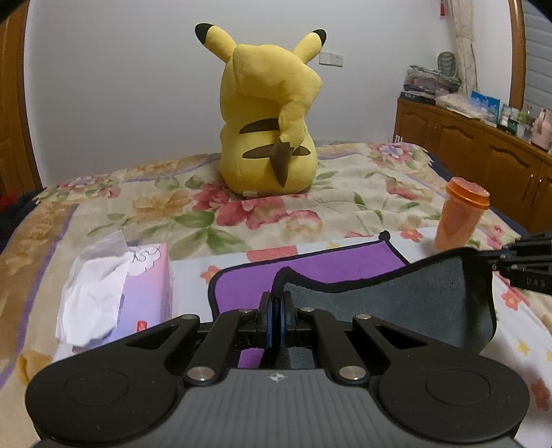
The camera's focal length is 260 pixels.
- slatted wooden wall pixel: not in this picture
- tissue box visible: yes
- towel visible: yes
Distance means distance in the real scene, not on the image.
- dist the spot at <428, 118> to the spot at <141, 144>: 179.6 centimetres
